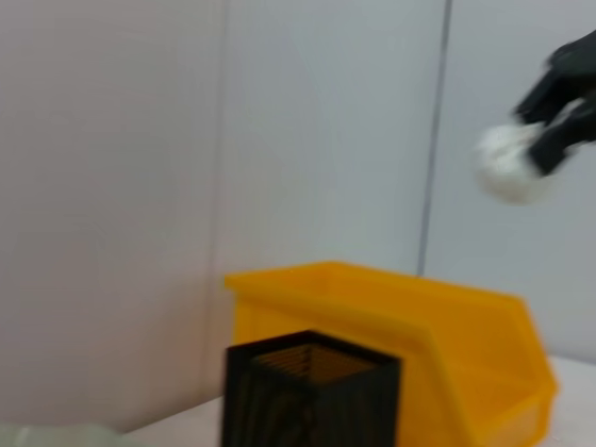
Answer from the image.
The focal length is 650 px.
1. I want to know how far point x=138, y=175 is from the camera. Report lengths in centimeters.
48.7
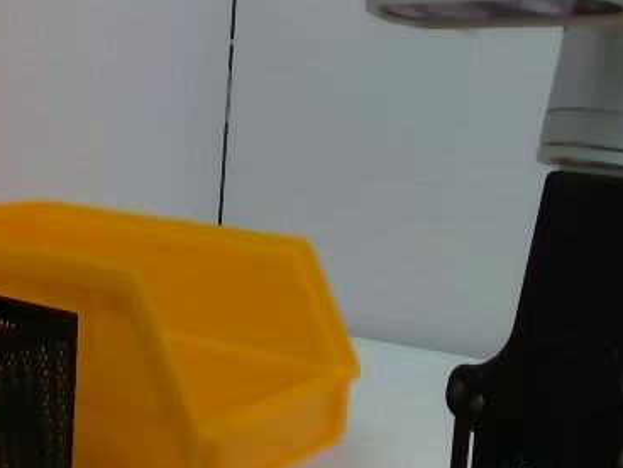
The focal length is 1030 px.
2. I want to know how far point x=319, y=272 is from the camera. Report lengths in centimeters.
51.5
